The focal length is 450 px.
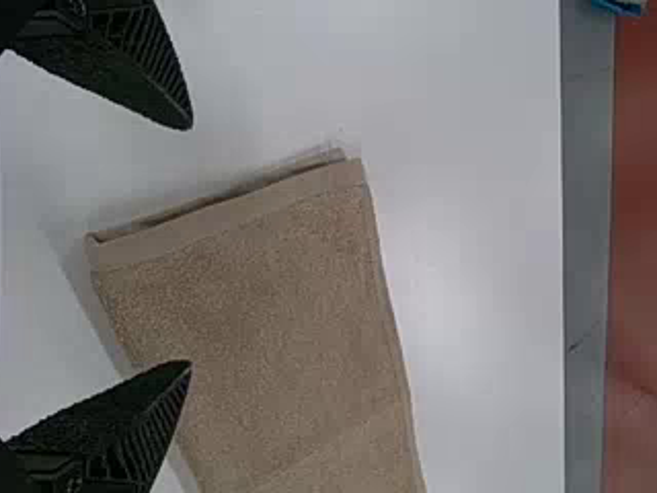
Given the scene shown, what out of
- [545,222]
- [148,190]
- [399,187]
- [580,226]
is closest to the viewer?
[148,190]

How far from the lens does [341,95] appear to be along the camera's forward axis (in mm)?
301

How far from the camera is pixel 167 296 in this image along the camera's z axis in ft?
0.918

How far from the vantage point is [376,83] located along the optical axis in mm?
309

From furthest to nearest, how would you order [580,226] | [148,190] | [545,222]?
1. [580,226]
2. [545,222]
3. [148,190]

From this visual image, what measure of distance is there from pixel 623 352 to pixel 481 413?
2.457m

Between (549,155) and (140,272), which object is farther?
(549,155)

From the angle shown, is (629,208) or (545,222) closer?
(545,222)

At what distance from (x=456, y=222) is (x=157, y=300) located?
0.783 feet

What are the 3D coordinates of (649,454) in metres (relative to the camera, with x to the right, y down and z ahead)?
(2.293, 1.492, 2.951)

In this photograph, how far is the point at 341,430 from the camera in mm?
369

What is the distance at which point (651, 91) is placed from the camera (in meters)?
1.874

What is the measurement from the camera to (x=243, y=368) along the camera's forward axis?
315 millimetres

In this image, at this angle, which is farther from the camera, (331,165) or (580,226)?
(580,226)

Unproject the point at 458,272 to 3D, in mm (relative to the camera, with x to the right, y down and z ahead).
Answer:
(117, 23, 388)

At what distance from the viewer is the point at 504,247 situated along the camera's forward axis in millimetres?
404

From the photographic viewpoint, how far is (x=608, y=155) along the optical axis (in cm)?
181.7

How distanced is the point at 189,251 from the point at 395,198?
15.4 centimetres

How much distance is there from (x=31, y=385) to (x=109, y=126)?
0.154m

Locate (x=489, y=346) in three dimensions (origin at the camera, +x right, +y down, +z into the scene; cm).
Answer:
(16.1, 9.9, 43.1)

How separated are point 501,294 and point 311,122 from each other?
10.00 inches

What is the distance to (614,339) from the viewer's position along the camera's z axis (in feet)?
7.405

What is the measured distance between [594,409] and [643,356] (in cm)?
52.9
